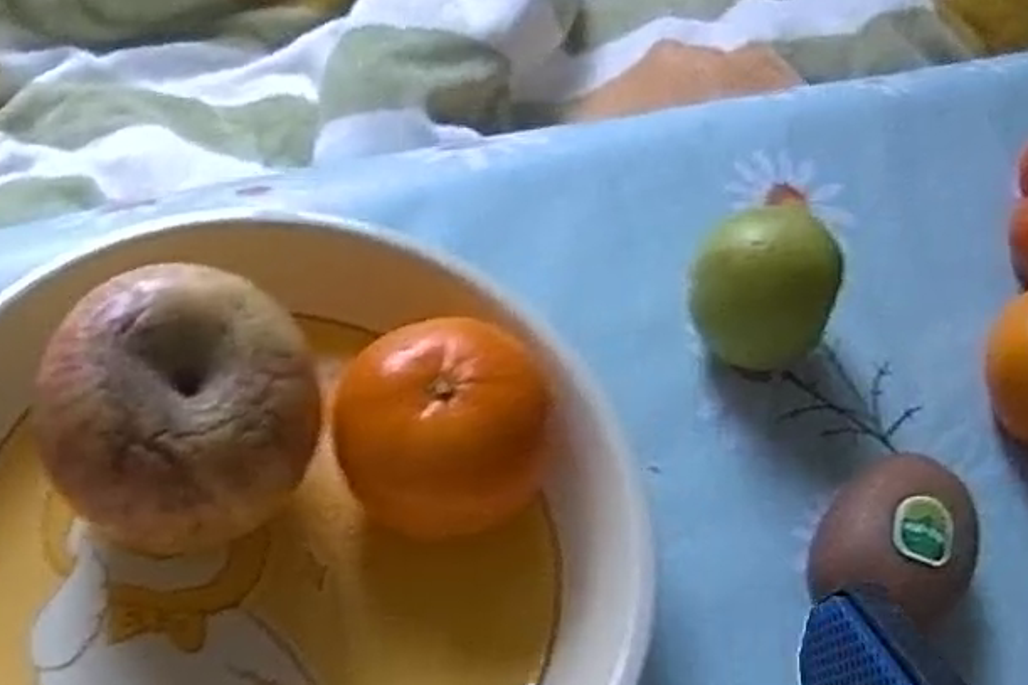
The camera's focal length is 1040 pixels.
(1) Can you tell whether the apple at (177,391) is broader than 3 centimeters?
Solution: Yes
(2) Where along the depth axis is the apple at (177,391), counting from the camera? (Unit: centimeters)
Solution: Approximately 23.8 centimeters.
